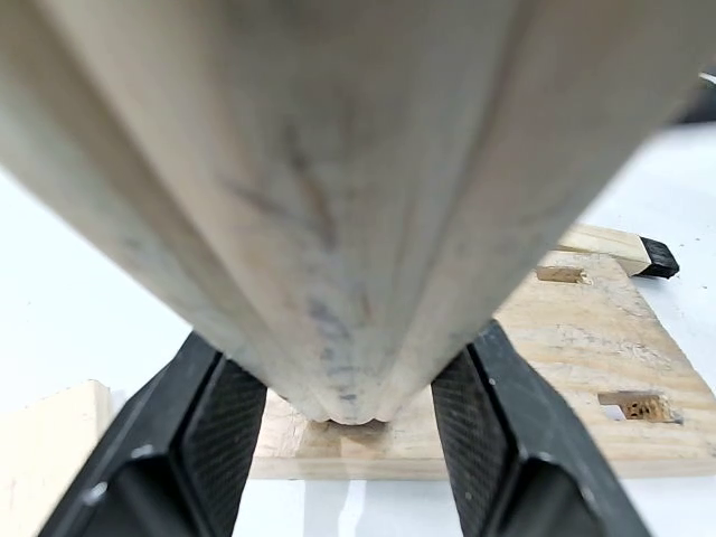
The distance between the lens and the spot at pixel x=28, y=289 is 6.9 in.
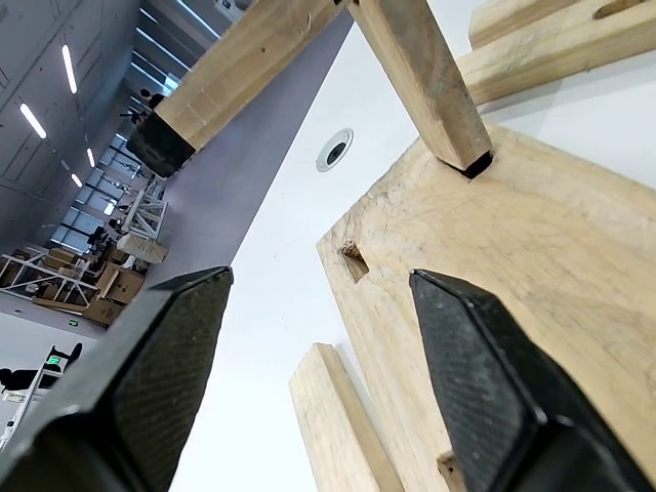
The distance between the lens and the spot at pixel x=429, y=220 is 6.8 in.
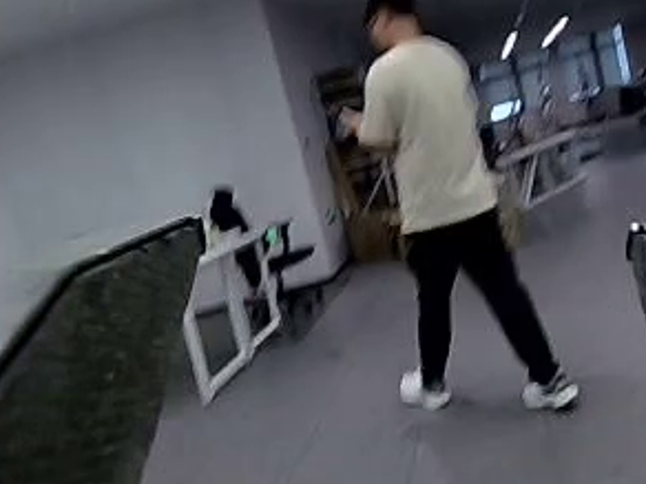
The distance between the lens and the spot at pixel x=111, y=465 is 3.1 in.
